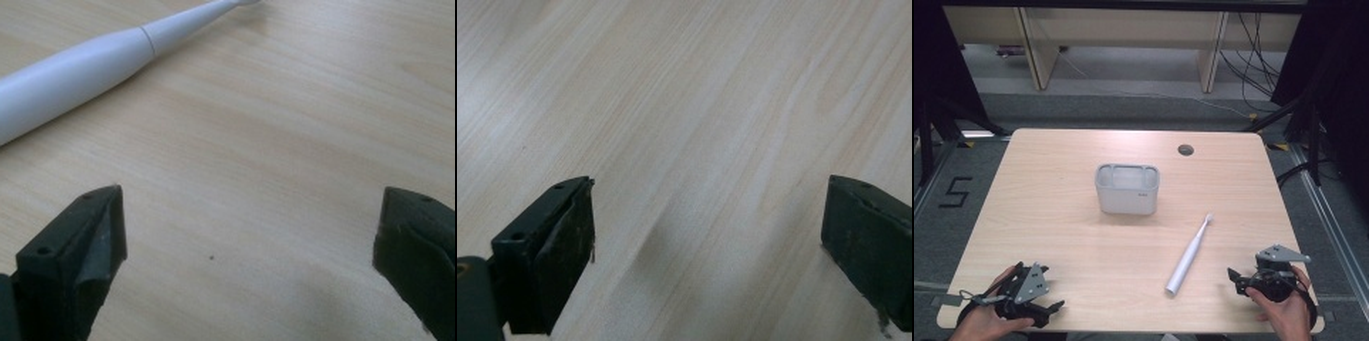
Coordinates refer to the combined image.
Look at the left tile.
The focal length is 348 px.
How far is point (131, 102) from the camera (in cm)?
17.5
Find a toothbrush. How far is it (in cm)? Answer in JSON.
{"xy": [40, 82], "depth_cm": 15.6}
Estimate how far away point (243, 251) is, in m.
0.14
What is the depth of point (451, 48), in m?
0.18
